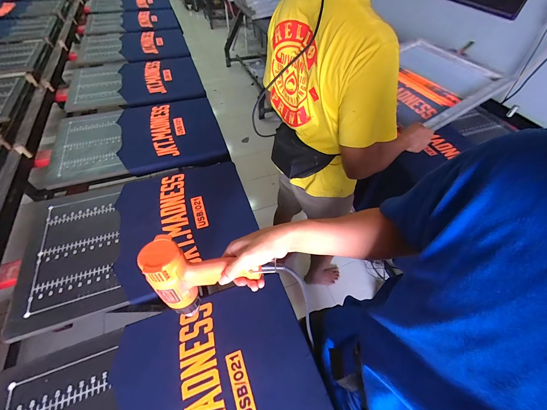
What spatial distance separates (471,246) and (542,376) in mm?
96

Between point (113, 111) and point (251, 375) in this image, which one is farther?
point (113, 111)

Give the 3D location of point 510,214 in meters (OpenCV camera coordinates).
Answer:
(0.189, 0.008, 0.194)

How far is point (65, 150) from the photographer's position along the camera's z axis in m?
0.938

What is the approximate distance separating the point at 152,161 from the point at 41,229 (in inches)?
14.82

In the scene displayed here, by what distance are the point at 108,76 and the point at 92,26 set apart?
1.018 meters

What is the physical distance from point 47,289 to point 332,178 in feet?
2.741

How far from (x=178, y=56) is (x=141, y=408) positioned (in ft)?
5.528

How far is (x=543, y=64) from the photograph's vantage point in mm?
998

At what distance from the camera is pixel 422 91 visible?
104.5 cm

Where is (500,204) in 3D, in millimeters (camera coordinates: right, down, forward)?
(187, -1, 200)

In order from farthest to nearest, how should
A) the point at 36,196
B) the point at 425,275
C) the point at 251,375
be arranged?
1. the point at 36,196
2. the point at 251,375
3. the point at 425,275

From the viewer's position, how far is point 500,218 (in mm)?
199

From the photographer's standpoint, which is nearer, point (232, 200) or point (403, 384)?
point (403, 384)

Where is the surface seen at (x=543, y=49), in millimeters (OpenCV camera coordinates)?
(1122, -644, 1007)

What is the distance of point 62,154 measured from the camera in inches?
36.46

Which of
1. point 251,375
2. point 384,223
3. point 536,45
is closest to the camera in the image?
point 384,223

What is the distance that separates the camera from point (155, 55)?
153.5 centimetres

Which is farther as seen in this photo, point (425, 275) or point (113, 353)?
point (113, 353)

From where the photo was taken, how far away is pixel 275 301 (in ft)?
1.909

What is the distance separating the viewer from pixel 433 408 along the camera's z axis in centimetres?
24.1

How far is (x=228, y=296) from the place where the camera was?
588mm

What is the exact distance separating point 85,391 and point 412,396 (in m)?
0.577
